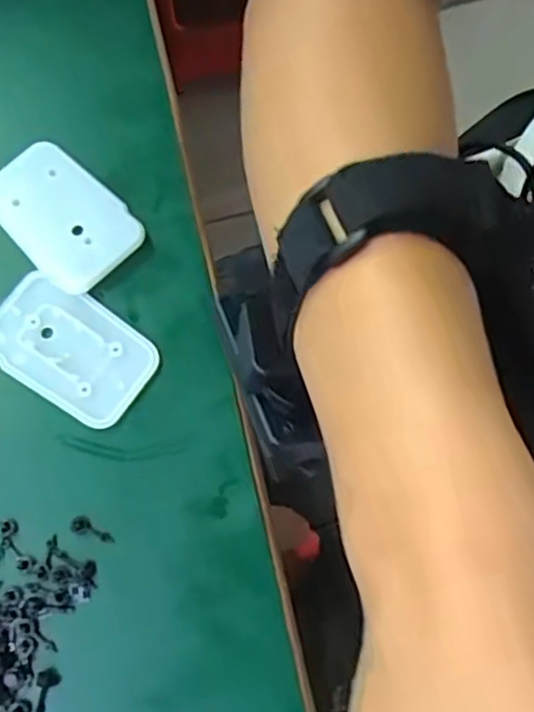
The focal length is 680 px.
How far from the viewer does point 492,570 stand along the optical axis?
0.488 ft

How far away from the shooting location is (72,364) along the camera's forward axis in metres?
0.27

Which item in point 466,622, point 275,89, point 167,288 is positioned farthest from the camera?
point 167,288

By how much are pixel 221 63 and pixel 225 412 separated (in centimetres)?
91.1

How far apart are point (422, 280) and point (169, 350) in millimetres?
124

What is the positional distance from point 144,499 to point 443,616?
0.14 metres

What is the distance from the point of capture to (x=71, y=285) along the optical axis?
0.28m

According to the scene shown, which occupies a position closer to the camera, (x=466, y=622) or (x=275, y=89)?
(x=466, y=622)

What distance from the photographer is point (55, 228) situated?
281 mm

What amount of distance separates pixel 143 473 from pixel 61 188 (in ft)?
0.42

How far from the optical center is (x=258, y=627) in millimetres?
242

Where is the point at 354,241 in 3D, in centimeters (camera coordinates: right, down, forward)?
(2.1, -2.9, 18.5)

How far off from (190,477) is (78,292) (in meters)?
0.09

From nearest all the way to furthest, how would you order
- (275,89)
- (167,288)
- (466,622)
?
(466,622) < (275,89) < (167,288)

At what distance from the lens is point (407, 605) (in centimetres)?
15.1

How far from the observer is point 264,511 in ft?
0.84

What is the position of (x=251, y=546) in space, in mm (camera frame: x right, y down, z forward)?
(-8, 71, 254)

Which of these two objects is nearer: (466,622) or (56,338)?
(466,622)

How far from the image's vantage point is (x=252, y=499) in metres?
0.26

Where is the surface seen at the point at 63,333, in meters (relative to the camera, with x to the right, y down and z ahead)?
(-0.085, -0.009, 0.272)

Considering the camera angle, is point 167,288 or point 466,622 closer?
point 466,622

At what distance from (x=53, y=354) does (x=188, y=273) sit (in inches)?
2.61

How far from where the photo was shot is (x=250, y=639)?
0.790 feet
